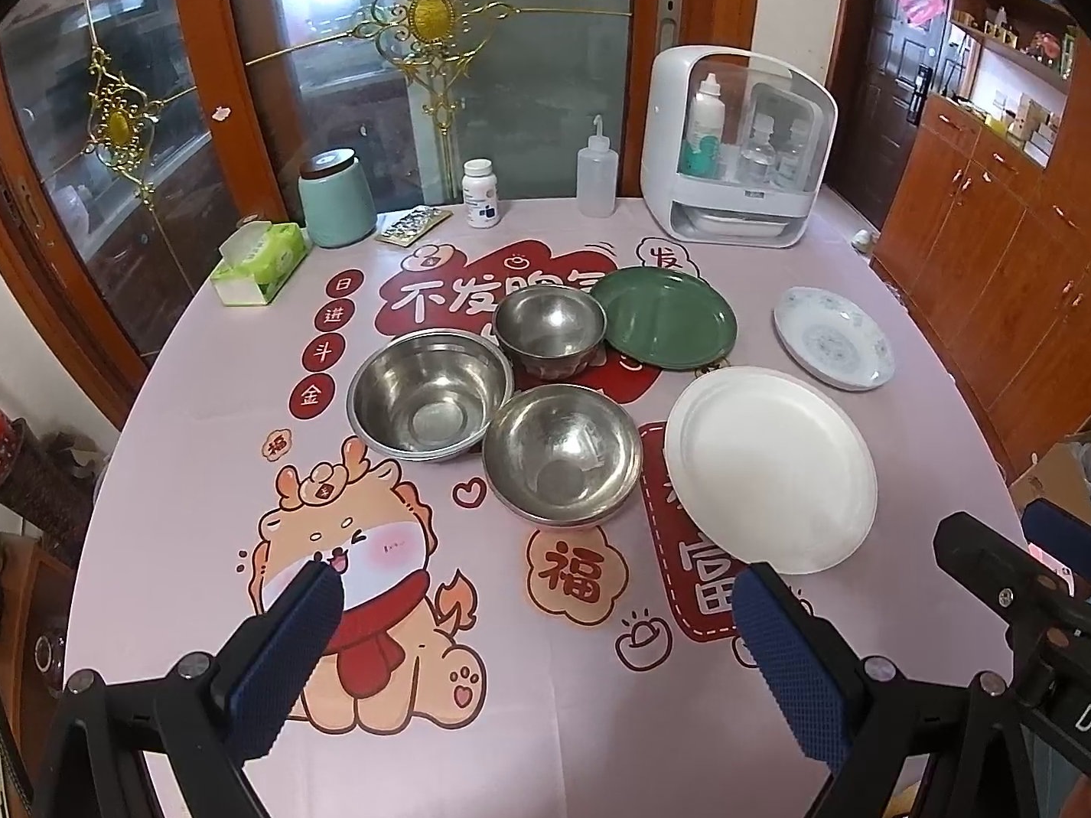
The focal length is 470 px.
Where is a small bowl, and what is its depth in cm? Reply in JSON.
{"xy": [549, 333], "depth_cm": 47.7}
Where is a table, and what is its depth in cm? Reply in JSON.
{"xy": [536, 796], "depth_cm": 26.3}
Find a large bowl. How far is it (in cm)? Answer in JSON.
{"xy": [429, 394], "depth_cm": 46.5}
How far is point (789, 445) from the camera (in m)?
0.429
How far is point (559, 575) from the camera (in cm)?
36.4
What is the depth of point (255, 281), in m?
0.545
